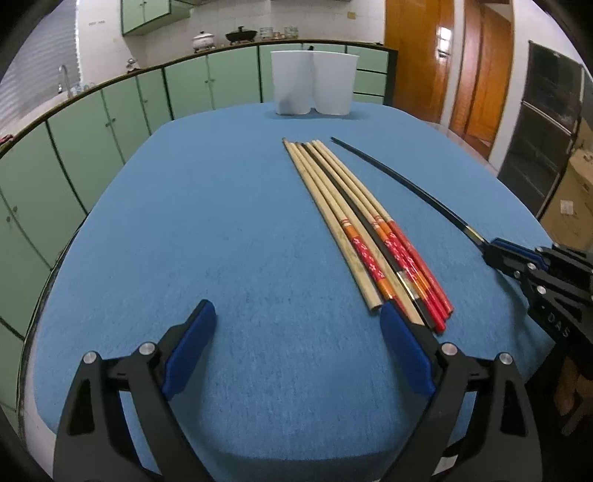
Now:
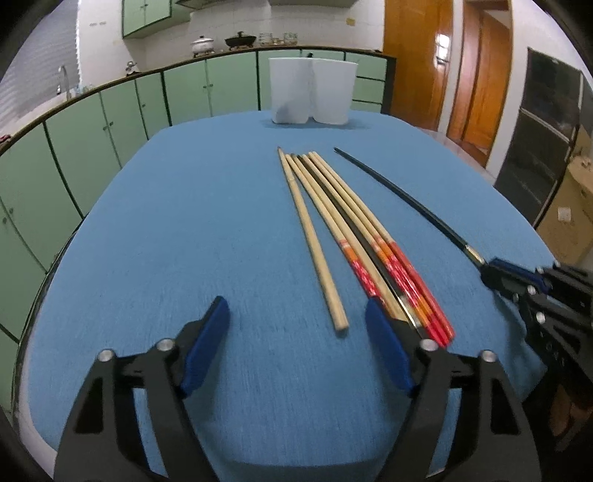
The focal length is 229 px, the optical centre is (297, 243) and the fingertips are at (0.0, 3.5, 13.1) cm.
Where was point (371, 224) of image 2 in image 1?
[371, 204]
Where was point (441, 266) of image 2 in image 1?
[441, 245]
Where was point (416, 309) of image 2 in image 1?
[414, 284]
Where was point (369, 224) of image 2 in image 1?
[369, 204]
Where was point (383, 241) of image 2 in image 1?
[382, 220]
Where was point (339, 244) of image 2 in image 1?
[340, 223]
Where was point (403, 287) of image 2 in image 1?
[402, 263]
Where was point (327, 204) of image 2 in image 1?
[329, 187]
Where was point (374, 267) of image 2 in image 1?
[374, 243]
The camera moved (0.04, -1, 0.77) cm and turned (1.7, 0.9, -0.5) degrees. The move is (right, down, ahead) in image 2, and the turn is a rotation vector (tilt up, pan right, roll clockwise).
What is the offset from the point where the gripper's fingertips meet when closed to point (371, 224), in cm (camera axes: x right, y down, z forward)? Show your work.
In image 1: (371, 204)
Lens distortion: too large to triangulate
Estimated depth ≈ 16.3 cm
Right of the camera ≈ 5.5 cm
Down from the camera ≈ -1.4 cm
From the fingertips = (right, down, depth) - fingertips = (5.5, -1.4, 16.3) - (0.0, 3.5, 13.1) = (5.5, -4.9, 3.2) cm
If I closed now, would that point be between the fingertips? no
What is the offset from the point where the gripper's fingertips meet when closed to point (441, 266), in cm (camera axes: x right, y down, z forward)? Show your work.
In image 1: (441, 245)
Lens distortion: too large to triangulate
Estimated depth ≈ 14.2 cm
Right of the camera ≈ 10.5 cm
Down from the camera ≈ 1.7 cm
From the fingertips = (right, down, depth) - fingertips = (10.5, 1.7, 14.2) - (0.0, 3.5, 13.1) = (10.5, -1.8, 1.1) cm
If I closed now, would that point be between the fingertips? no
